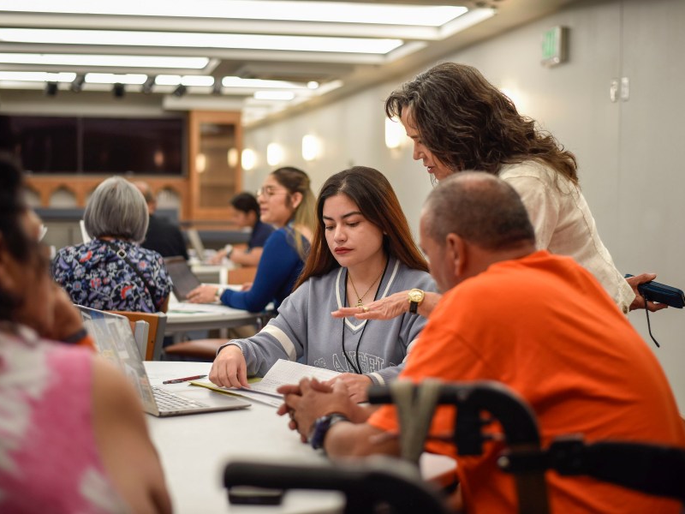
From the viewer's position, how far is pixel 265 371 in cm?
227

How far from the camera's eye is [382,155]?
9.17m

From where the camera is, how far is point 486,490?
136 cm

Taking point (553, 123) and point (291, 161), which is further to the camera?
point (291, 161)

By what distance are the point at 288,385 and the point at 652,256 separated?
3.63 m

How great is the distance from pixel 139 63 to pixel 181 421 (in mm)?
6537

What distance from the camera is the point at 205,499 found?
4.28 feet

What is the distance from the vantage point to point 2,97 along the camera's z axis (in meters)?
10.1

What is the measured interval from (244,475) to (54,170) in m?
10.0

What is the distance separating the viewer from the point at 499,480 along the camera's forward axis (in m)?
1.33

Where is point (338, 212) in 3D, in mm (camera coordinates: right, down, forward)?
(-12, -142, 2447)

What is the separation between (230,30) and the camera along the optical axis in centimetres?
583

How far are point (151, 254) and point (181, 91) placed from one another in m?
6.05

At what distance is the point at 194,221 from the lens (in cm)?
996

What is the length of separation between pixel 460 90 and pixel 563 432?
1.22 metres

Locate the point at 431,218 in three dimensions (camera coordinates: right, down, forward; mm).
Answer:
(169, -72, 1468)

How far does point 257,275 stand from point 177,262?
2.81 ft

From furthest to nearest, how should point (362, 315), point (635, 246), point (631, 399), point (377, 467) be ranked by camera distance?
point (635, 246)
point (362, 315)
point (631, 399)
point (377, 467)

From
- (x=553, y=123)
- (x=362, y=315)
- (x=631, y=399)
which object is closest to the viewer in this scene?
(x=631, y=399)

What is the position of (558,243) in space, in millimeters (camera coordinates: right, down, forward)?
(619, -38, 2230)

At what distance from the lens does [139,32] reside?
6.32 metres

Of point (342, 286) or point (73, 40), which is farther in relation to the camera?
point (73, 40)

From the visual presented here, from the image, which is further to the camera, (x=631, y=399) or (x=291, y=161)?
(x=291, y=161)
